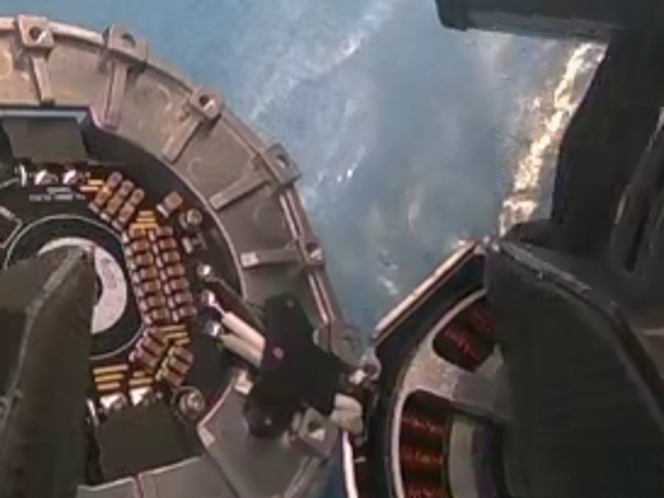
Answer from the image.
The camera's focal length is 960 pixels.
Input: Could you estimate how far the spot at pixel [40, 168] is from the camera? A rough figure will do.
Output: Estimated at 142mm.
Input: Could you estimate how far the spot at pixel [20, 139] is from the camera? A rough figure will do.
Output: Estimated at 140mm.
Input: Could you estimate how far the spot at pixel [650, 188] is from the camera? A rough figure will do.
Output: Estimated at 135mm.
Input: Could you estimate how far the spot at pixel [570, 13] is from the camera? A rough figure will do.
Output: Estimated at 157mm.
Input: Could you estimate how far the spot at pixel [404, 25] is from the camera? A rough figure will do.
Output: Estimated at 254mm.
